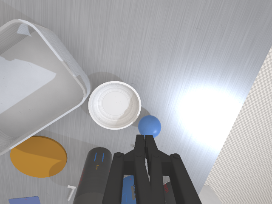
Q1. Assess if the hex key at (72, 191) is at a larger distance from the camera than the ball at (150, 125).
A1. yep

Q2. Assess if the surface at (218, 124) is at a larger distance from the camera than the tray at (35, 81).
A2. yep

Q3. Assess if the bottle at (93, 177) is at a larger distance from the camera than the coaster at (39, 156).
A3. nope

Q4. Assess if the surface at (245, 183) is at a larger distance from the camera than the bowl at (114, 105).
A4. yep

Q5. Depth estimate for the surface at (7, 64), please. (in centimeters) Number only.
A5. 18.0

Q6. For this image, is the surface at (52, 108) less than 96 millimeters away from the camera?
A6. nope

